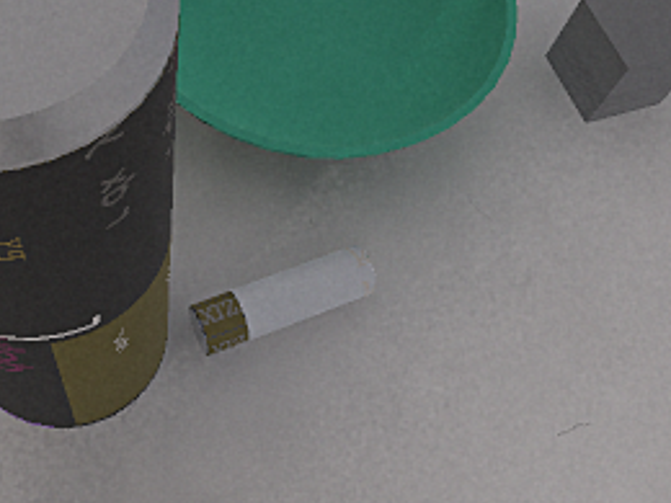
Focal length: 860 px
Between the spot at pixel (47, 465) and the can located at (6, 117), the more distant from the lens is the spot at pixel (47, 465).
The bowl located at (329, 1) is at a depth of 0.288 m.
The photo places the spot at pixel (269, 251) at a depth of 0.248 m.
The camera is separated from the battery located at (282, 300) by 0.227 m.
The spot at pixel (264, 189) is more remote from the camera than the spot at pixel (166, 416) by 0.035 m.
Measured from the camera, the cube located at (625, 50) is 0.268 m away.
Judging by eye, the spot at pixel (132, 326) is 0.172 m from the camera.
